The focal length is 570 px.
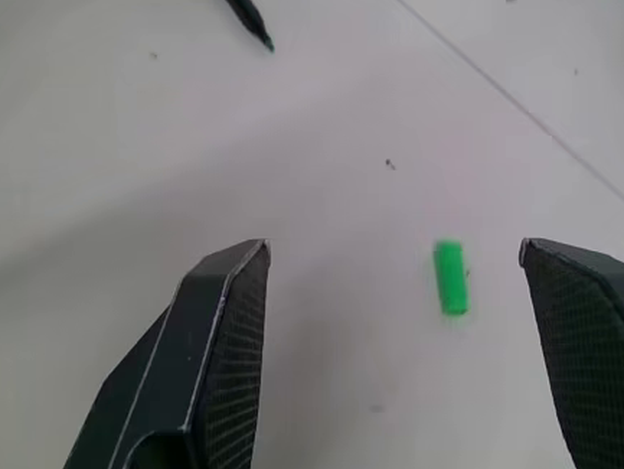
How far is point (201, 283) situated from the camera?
0.076 m

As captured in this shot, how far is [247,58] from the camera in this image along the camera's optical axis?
257 millimetres

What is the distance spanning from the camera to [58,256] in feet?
0.608

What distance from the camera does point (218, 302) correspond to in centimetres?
7.2

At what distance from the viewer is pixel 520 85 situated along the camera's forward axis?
31.6 centimetres

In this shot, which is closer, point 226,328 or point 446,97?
point 226,328

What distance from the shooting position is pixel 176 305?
73mm

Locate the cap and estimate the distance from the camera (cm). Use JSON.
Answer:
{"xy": [450, 279], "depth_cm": 22.0}

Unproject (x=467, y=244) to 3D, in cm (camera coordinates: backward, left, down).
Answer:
(-23.8, -6.5, 0.4)

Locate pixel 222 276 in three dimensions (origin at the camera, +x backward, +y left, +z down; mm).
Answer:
(-77, 12, 6)

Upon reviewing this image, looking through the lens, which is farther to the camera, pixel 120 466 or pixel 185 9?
pixel 185 9

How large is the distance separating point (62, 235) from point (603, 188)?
0.256 metres

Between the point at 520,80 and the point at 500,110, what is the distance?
3.4cm

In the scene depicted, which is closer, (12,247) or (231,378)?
(231,378)

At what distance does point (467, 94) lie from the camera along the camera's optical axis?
298 millimetres

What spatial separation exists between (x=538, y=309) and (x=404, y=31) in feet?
0.802

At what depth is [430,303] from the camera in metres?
0.211
